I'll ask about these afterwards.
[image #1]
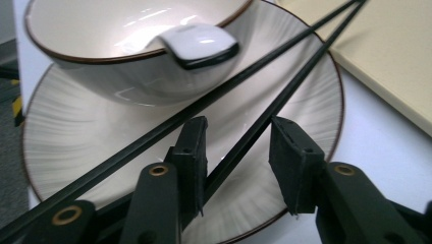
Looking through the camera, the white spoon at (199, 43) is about 60 millimeters away.
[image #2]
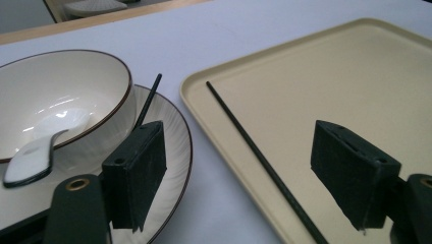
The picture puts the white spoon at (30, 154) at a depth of 102 millimeters.
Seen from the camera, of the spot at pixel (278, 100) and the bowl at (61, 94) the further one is the spot at pixel (278, 100).
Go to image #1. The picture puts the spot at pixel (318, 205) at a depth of 70 millimeters.
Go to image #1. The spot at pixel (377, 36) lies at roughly 172 millimeters from the camera.
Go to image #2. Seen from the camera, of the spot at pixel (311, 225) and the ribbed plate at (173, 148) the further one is the ribbed plate at (173, 148).
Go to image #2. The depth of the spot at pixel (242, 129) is 219 millimeters.
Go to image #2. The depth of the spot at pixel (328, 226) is 163 millimeters.
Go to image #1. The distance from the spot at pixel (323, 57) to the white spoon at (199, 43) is 102 millimeters.
